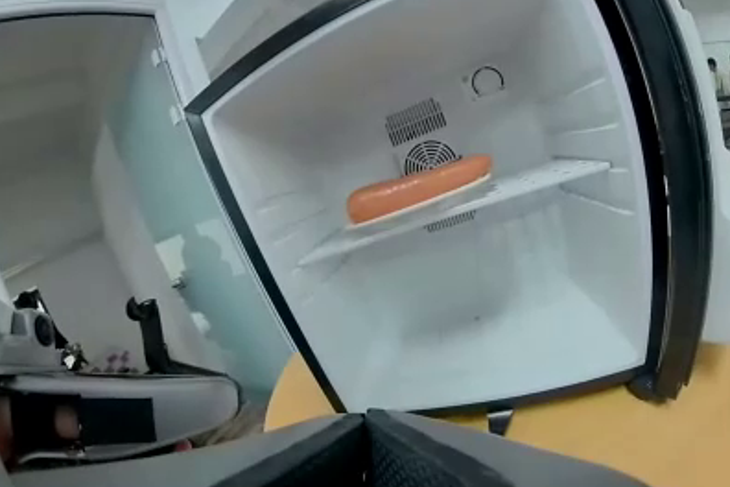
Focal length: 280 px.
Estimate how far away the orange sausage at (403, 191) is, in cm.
31.6
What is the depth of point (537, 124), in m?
0.34
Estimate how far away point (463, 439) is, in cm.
7.8
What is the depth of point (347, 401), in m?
0.36
